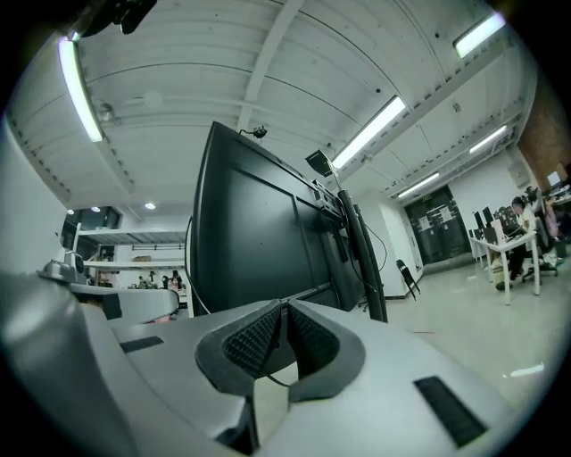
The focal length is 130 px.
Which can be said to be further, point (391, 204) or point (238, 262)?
point (391, 204)

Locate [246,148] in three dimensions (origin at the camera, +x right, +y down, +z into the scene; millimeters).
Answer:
(-127, -283, 391)

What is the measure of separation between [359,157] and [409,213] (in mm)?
3843

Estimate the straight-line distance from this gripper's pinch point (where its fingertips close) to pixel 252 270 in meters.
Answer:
0.157

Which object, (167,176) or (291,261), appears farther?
(167,176)

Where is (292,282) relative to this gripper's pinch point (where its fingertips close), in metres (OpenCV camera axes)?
(0.023, 0.062, 0.206)

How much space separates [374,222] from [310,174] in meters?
2.100

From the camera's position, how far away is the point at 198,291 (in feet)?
0.593

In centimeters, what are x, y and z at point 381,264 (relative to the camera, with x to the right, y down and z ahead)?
(238.7, 74.7, 289.8)

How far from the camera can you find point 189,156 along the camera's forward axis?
1573mm

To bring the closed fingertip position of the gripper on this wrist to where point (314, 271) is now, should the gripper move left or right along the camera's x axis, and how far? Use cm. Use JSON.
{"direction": "right", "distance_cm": 9.5}

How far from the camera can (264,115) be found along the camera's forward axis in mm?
1290

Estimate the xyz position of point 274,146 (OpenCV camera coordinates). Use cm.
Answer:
(-16.1, -128.9, 177.3)

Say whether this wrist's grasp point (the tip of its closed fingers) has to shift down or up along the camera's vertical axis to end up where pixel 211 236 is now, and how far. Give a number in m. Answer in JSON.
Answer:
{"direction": "up", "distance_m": 0.050}

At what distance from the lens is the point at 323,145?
6.012 ft

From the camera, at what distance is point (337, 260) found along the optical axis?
49.5cm

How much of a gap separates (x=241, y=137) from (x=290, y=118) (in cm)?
147.0

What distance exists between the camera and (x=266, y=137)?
160.5 cm

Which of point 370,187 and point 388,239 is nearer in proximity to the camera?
point 388,239

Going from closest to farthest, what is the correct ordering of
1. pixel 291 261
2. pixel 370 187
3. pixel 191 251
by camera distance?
pixel 191 251
pixel 291 261
pixel 370 187

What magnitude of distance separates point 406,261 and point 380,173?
94.96 inches

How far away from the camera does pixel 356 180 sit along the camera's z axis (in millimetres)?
2827

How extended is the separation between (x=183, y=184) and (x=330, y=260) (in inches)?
108.76

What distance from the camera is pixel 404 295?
2.359 meters

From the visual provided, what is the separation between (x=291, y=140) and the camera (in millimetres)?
1706

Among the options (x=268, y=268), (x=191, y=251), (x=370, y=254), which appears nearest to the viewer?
(x=191, y=251)

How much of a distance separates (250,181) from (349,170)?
2667 millimetres
